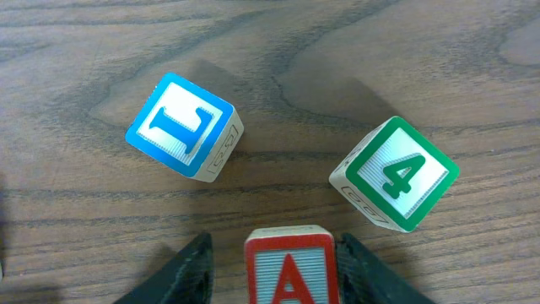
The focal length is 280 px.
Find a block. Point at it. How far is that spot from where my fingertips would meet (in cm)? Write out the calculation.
Where the fingertips would meet: pixel (269, 249), depth ~ 9.5 cm
Block: pixel (186, 129), depth ~ 9.7 cm
Ahead = object depth - fingertip depth = 9.7 - 9.5 = 0.2 cm
Right of the fingertips ~ -2.9 cm
Down from the fingertips ~ -4.2 cm
Total distance = sqrt(ahead**2 + right**2 + down**2) = sqrt(0.2**2 + (-2.9)**2 + (-4.2)**2) = 5.1 cm
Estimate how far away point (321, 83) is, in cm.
13.2
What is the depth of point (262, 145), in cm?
12.7
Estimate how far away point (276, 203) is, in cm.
12.2
